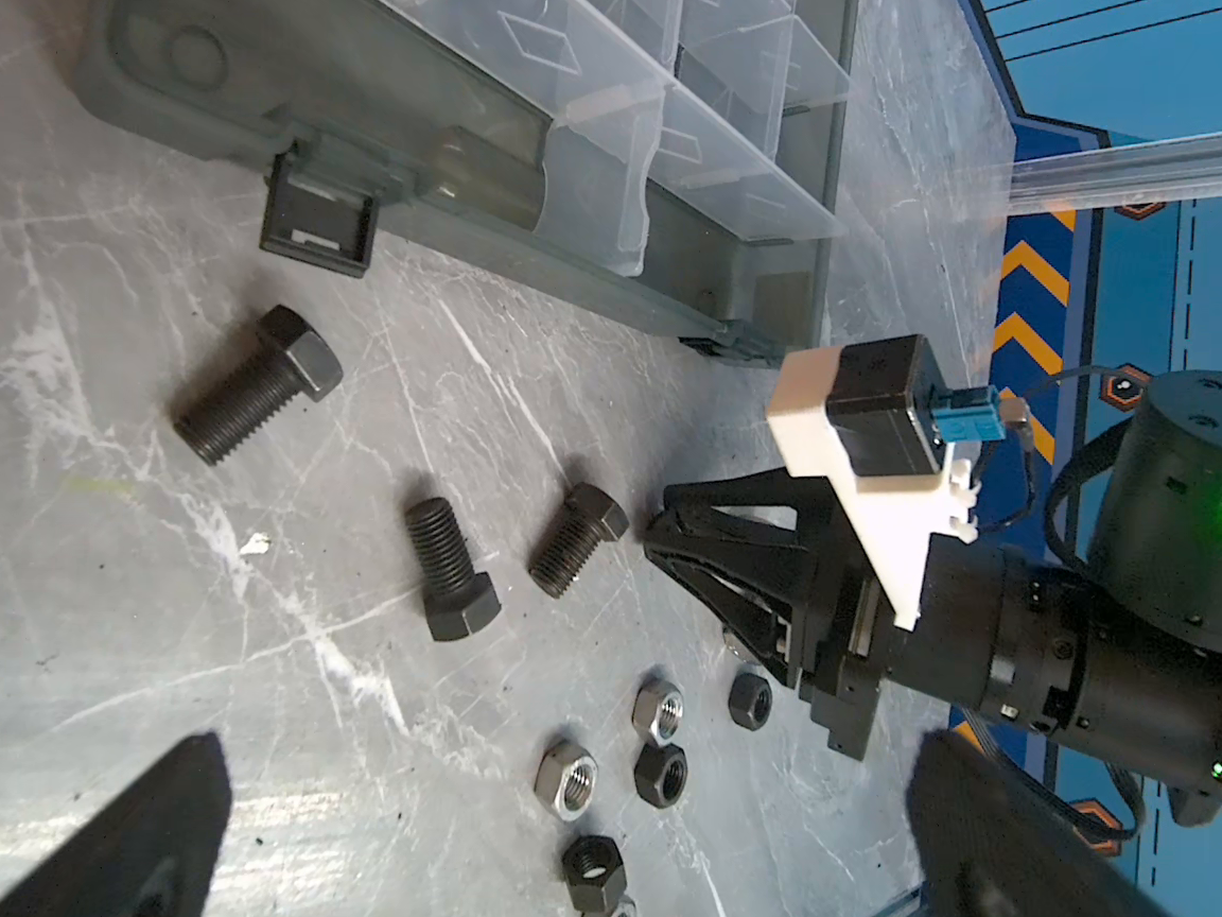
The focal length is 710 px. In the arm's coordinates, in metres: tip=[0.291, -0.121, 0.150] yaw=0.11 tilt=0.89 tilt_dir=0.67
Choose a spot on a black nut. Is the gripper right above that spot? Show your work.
Black nut: pixel (594, 868)
Going straight down, the gripper lands at: (185, 561)
Error right in the image ≈ 0.154 m
Error up in the image ≈ -0.155 m
Image right, in the arm's axes = (cos(yaw), sin(yaw)) = (cos(0.11), sin(0.11)) = (0.994, 0.110)
Image up, in the arm's axes = (-sin(yaw), cos(yaw)) = (-0.110, 0.994)
Move = error right × image right + error up × image up = 0.154 × (0.994, 0.110) + (-0.155) × (-0.110, 0.994) = (0.170, -0.137) m
Goal = tip + move = (0.291, -0.121) + (0.170, -0.137) = (0.461, -0.258) m
Distance to move = √(0.170² + (-0.137)²) = 0.218 m
Lined up (within 0.02 m)? 0.218 ≥ 0.02, so no
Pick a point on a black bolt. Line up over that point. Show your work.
Black bolt: pixel (291, 368)
Going straight down, the gripper lands at: (185, 561)
Error right in the image ≈ 0.019 m
Error up in the image ≈ 0.048 m
Image right, in the arm's axes = (cos(yaw), sin(yaw)) = (cos(0.11), sin(0.11)) = (0.994, 0.110)
Image up, in the arm's axes = (-sin(yaw), cos(yaw)) = (-0.110, 0.994)
Move = error right × image right + error up × image up = 0.019 × (0.994, 0.110) + 0.048 × (-0.110, 0.994) = (0.014, 0.050) m
Goal = tip + move = (0.291, -0.121) + (0.014, 0.050) = (0.305, -0.071) m
Distance to move = √(0.014² + 0.050²) = 0.052 m
Lined up already (within 0.02 m)? 0.052 ≥ 0.02, so no
